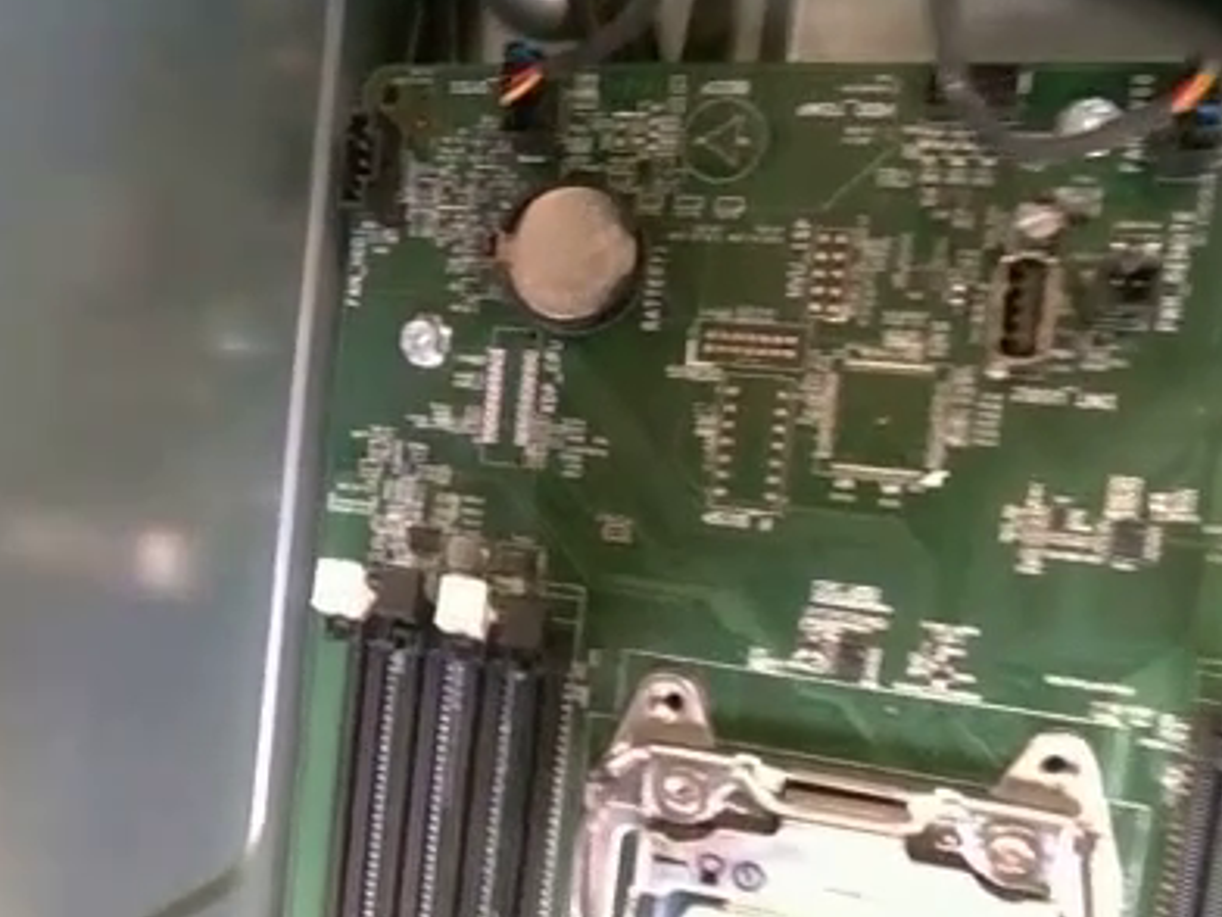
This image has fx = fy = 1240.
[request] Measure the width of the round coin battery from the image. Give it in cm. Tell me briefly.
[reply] Around 2 cm across.
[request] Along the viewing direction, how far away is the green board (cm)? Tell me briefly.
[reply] The depth is 18 cm.
